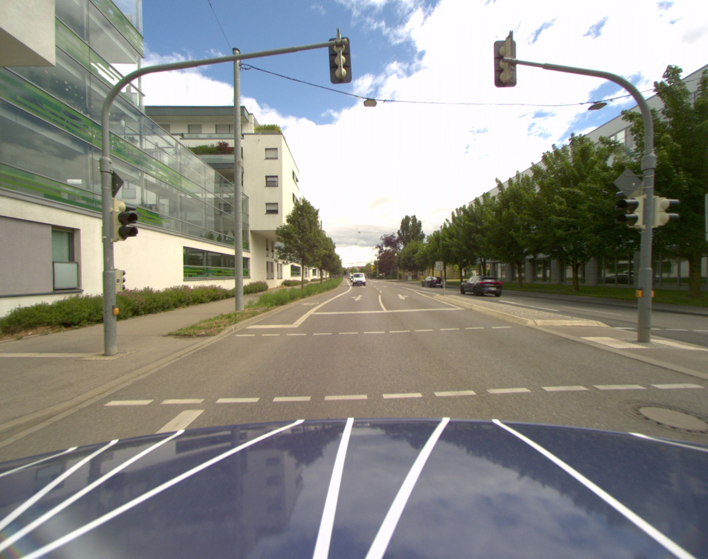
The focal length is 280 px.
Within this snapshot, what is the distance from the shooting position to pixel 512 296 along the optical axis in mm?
21970

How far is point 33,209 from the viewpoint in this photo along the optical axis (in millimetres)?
8793

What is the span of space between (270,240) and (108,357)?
32.2 metres

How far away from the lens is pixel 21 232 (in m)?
8.54

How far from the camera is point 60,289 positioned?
9708 mm

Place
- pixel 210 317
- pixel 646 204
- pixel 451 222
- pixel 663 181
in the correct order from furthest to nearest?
1. pixel 451 222
2. pixel 663 181
3. pixel 210 317
4. pixel 646 204

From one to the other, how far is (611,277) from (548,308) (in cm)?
2314

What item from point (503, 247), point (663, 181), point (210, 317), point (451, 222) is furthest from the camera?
point (451, 222)

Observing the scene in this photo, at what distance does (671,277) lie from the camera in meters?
24.1

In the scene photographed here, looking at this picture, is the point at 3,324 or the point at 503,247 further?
the point at 503,247

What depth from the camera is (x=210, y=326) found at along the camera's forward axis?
9.76 m

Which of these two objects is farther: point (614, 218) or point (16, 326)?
point (614, 218)

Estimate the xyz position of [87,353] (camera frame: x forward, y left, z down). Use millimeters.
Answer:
(6310, 5994, 1674)

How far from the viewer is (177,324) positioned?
10.1 m

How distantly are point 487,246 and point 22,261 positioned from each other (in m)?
34.9

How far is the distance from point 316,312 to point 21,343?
29.2 feet

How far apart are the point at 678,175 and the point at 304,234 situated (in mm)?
21252

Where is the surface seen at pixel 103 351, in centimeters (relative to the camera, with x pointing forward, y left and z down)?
(644, 575, 166)

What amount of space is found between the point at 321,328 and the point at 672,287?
28.5 meters

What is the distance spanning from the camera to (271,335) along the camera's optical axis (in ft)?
27.1

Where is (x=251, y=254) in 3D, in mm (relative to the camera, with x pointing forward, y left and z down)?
(29165, 10625, -2574)

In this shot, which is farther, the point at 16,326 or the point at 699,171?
the point at 699,171

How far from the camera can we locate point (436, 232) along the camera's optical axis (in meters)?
52.3
